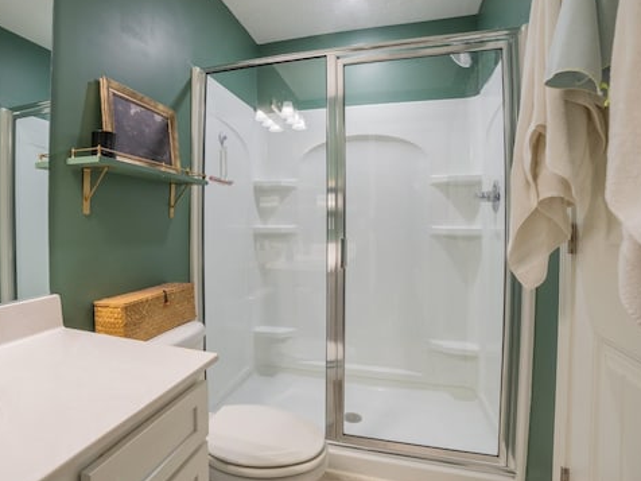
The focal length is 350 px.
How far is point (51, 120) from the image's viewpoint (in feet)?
3.23

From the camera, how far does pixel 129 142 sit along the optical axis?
127cm

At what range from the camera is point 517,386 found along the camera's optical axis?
157 centimetres

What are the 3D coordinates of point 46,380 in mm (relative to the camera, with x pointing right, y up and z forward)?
(-554, -281, 666)

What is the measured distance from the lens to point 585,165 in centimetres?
84

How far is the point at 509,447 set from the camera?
1.60 m

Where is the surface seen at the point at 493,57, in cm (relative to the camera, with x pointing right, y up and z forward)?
(81, 87, 168)

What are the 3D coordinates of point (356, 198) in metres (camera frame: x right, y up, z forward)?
(0.22, 0.28, 2.25)

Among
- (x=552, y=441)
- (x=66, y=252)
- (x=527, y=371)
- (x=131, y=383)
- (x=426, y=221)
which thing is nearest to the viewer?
(x=131, y=383)

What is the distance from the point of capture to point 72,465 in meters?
0.45

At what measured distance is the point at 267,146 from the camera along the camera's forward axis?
2383mm

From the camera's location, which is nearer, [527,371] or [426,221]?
[527,371]

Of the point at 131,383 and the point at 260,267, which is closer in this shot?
the point at 131,383

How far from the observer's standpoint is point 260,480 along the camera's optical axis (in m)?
1.07

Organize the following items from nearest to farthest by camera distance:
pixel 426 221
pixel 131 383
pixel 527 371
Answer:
pixel 131 383 → pixel 527 371 → pixel 426 221

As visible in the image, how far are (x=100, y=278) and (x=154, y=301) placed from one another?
209mm

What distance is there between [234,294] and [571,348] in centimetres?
172

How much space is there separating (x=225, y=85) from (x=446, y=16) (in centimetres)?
156

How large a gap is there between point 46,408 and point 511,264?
118cm

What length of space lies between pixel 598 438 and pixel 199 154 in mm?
1870

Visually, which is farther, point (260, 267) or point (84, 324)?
point (260, 267)

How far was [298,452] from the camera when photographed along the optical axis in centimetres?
114

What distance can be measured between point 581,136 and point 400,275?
63.3 inches
